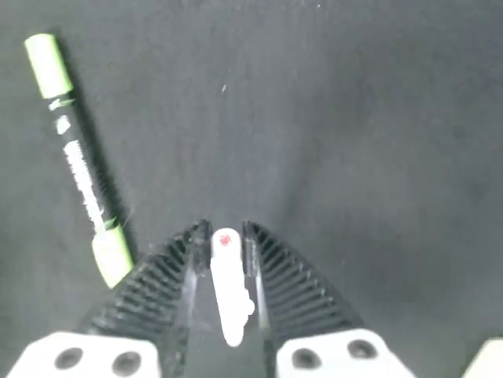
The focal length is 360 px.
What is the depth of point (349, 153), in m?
0.185
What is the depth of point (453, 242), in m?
0.205
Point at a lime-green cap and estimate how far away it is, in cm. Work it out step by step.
Pixel: (44, 54)
Opposite edges: (33, 70), (62, 59)
Span in pixels = sqrt((62 - 33)**2 + (70 - 59)**2) = 31 px
Actual span ~ 1.5 cm
Depth = focal length * actual span / span in pixels = 360 * 1.5 / 31 = 17.4 cm
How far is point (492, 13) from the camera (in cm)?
15.6
